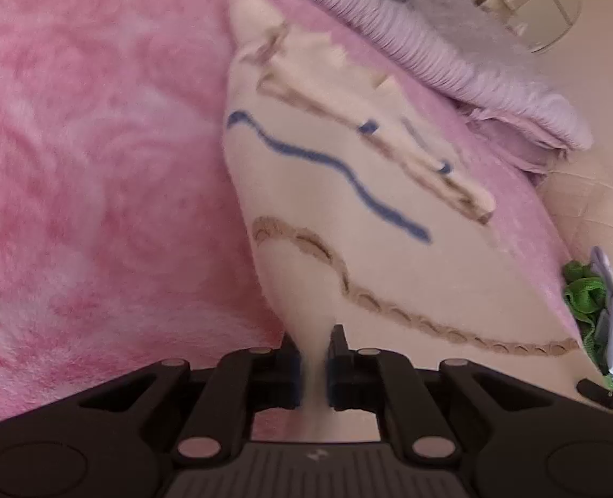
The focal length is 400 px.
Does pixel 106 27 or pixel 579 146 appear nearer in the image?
pixel 106 27

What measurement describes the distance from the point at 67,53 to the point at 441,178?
0.40 meters

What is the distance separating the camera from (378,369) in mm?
99

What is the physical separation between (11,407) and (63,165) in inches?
4.54

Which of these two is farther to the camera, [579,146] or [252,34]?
[579,146]

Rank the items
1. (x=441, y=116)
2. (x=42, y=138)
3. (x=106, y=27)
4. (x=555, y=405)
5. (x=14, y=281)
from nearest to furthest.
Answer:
1. (x=555, y=405)
2. (x=14, y=281)
3. (x=42, y=138)
4. (x=106, y=27)
5. (x=441, y=116)

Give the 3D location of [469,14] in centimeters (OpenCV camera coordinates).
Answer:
(50.2, -73.4, 104.6)

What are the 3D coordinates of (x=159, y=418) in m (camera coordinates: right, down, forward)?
(-0.030, 0.034, 0.074)

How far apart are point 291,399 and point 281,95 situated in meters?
0.27

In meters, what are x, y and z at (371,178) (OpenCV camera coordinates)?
(0.054, -0.058, 0.335)

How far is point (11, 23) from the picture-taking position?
0.589 ft

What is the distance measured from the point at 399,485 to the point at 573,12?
77.54 inches

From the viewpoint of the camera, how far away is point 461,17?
1.01m

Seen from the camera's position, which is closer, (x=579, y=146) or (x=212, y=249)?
(x=212, y=249)

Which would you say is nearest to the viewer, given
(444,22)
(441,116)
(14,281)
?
(14,281)

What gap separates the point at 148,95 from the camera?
0.779 feet

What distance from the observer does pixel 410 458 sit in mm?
61

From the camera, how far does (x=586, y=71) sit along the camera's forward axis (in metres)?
1.21

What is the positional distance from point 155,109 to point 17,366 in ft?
0.58

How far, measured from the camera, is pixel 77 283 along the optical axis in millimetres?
147

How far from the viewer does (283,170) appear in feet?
0.83

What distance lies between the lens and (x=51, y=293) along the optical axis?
136 mm

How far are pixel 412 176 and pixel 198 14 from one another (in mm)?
278
